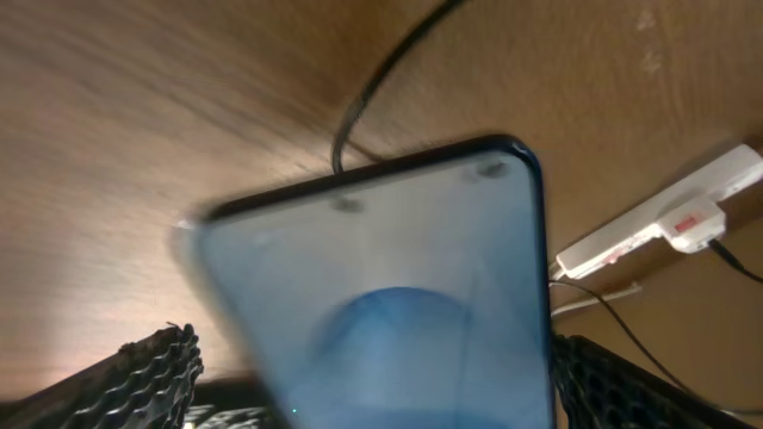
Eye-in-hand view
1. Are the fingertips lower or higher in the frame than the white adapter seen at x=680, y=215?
In the frame, the fingertips appear lower than the white adapter seen at x=680, y=215.
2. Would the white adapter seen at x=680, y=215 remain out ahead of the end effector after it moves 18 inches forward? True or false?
False.
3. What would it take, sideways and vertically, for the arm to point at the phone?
Left by 0 inches, up by 1 inch.
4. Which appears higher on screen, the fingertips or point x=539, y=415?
In the picture, the fingertips appear higher than point x=539, y=415.
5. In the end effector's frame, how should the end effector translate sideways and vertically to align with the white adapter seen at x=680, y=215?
It's 11 inches right and 4 inches down.
